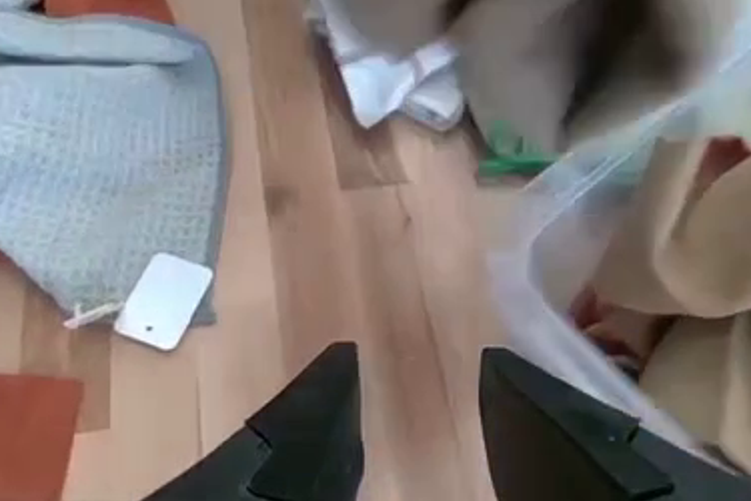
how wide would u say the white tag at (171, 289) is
3.5 cm
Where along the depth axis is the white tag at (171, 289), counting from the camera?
34.2 cm
